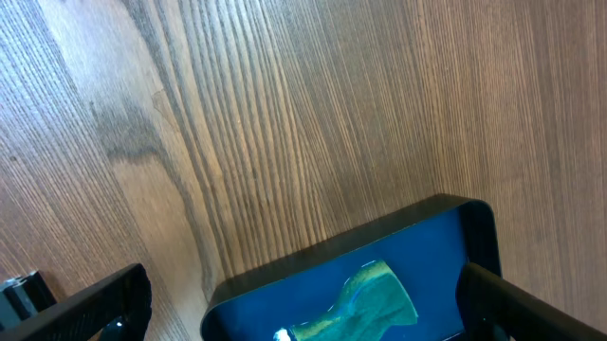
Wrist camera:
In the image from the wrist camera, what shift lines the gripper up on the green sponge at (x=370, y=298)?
right: 6.0cm, down: 15.2cm
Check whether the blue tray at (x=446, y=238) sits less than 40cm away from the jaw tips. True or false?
true
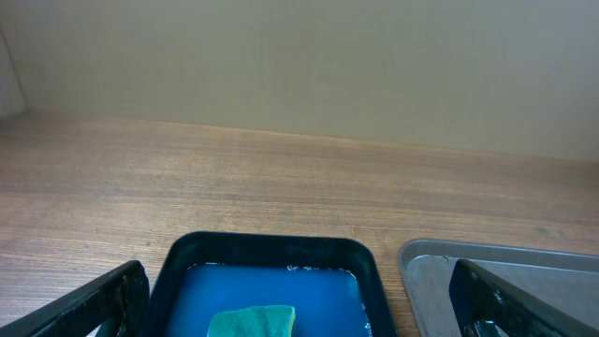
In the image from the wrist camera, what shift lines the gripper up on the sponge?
left: 3.4cm, down: 13.0cm
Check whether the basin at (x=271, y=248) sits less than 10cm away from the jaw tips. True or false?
false
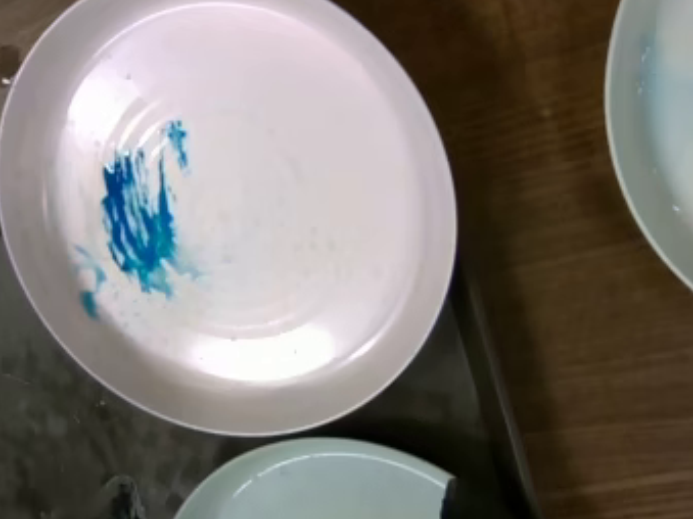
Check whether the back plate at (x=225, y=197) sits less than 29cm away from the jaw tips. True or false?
true
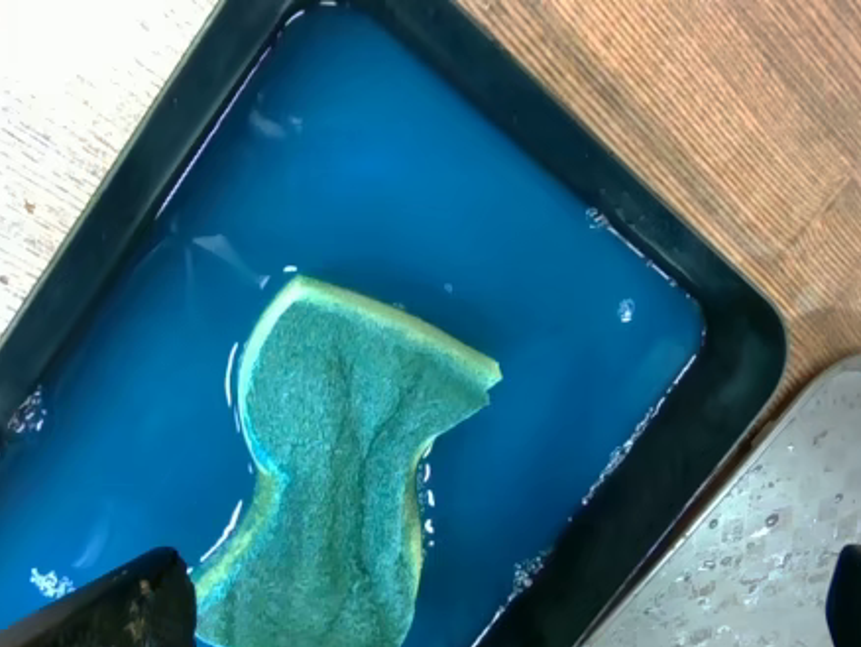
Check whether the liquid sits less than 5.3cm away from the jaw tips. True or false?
false
